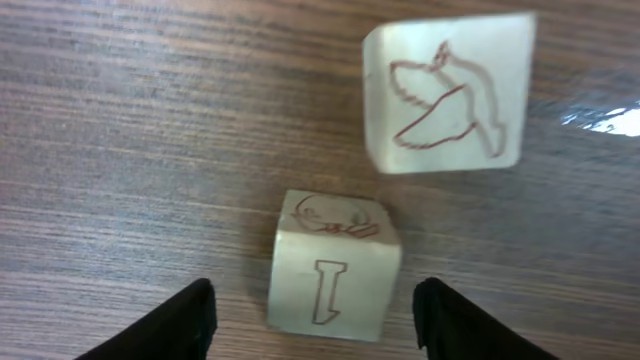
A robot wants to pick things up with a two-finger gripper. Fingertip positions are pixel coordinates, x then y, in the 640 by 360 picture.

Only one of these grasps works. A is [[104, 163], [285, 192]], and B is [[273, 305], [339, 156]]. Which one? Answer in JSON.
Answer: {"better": "B", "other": "finger_hits_object"}

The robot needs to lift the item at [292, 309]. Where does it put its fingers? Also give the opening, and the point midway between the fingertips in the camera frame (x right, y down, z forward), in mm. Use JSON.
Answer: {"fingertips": [[244, 232], [413, 257]], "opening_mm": 53, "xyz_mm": [3, 20, 101]}

